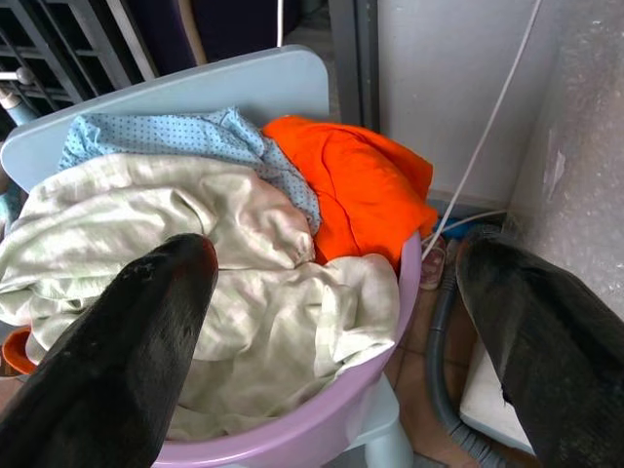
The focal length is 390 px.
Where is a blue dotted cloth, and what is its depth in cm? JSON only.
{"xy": [167, 136], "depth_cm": 40.2}
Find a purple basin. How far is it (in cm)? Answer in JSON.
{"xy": [322, 429], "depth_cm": 24.2}
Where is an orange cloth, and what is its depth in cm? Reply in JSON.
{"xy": [361, 186], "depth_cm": 36.0}
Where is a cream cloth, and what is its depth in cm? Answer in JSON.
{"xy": [234, 219], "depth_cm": 34.8}
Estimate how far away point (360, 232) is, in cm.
34.7
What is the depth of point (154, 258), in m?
0.079
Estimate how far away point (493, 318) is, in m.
0.085
